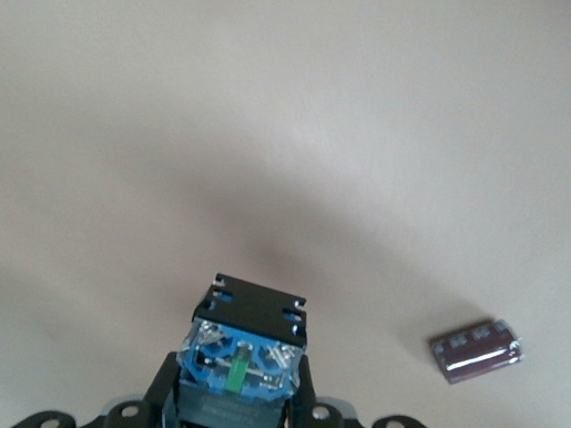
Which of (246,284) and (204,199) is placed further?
(204,199)

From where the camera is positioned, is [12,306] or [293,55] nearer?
[293,55]

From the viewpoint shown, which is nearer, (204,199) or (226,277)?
(226,277)

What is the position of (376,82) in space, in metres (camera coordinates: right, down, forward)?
(0.060, -0.087, 0.289)

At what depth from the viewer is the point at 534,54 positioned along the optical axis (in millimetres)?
284

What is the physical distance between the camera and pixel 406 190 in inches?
11.71

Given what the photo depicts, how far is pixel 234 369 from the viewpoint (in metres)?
0.13

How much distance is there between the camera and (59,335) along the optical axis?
32.0 cm

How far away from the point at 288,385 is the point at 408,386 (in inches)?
8.76

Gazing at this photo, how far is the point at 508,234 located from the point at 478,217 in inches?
0.94

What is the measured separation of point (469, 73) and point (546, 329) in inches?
7.33

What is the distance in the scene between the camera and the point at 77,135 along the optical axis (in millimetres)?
300

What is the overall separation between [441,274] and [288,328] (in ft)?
0.67

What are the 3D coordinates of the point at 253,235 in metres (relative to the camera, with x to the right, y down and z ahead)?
(-0.023, 0.015, 0.305)

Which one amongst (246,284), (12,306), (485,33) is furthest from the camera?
(12,306)

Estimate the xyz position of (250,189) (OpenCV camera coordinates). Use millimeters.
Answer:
(-25, -17, 301)

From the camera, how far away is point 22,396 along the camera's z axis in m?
0.33

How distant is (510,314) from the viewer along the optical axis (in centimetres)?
30.6

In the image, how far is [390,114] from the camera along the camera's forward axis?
0.29m

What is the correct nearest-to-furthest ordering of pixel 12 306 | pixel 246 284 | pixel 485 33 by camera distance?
pixel 246 284, pixel 485 33, pixel 12 306

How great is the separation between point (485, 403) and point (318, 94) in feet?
0.83

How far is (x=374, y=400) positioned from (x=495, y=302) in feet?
0.37

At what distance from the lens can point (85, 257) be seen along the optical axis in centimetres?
31.1
